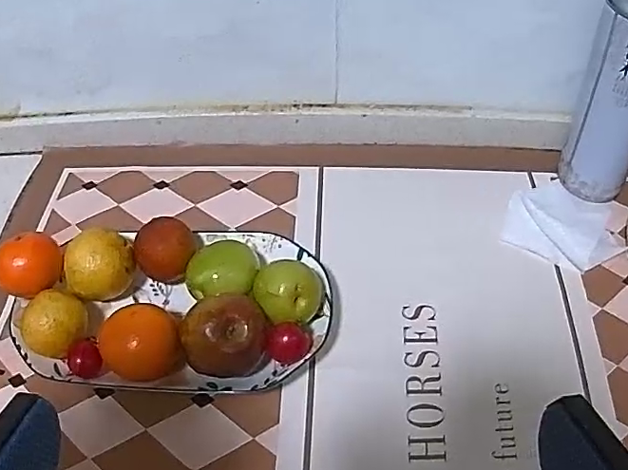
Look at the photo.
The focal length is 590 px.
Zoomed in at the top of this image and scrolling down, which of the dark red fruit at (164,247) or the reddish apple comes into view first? the dark red fruit
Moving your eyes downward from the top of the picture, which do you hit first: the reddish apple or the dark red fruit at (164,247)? the dark red fruit
